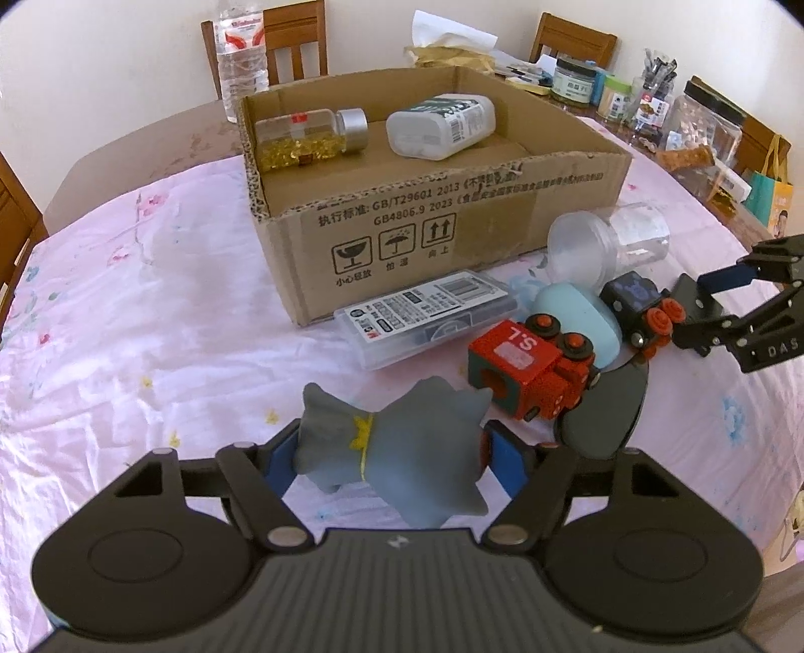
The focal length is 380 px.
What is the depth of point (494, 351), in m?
0.167
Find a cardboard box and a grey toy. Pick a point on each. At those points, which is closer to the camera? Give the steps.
Cardboard box: pixel (353, 227), depth: about 16.7 cm
Grey toy: pixel (422, 452), depth: about 12.2 cm
Compare the depths: 12.2 < 16.7
Closer: grey toy
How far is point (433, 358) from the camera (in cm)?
19.9
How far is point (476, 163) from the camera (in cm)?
28.9
